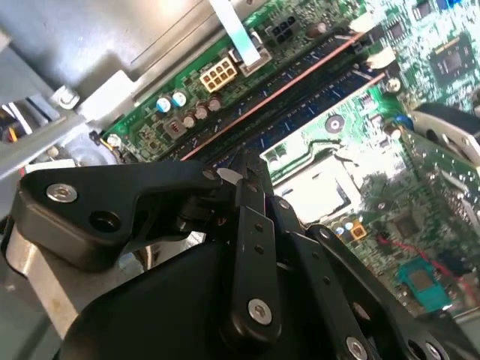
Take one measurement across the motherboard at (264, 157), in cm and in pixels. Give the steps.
Physical span ≈ 19.2 cm
Opposite edges: (119, 157), (473, 157)
Span in pixels = 473 - 119 = 354 px
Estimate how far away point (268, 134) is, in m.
0.17
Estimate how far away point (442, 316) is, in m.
0.19
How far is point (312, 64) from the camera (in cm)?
14.2
